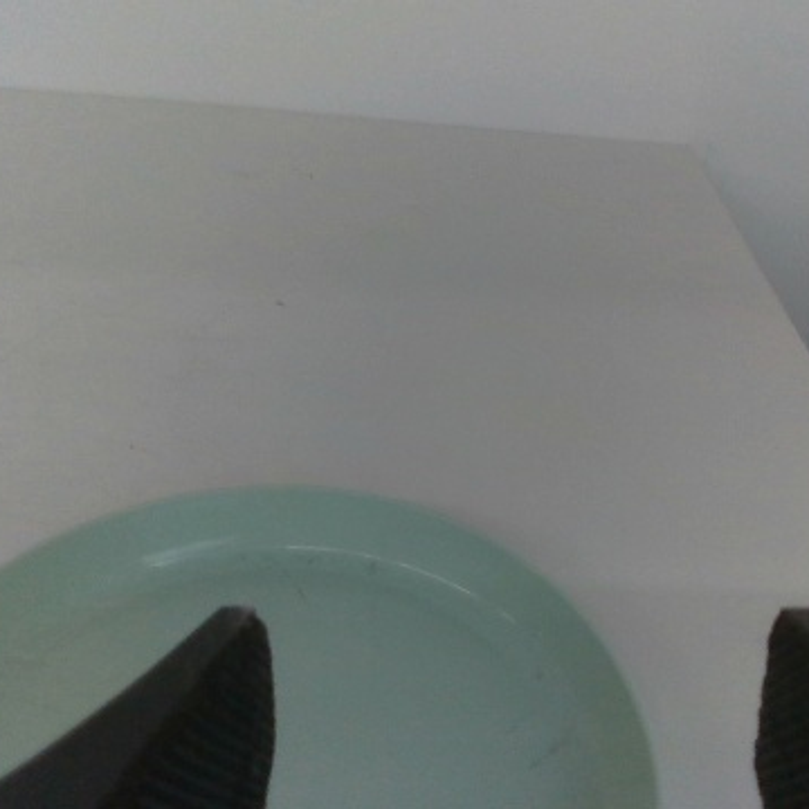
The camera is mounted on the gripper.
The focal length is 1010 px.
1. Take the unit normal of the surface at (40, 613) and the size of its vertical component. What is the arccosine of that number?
21 degrees.
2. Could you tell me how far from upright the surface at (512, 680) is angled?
80 degrees.
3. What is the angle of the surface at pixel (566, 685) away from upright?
59 degrees.
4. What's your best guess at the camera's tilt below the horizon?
36 degrees.
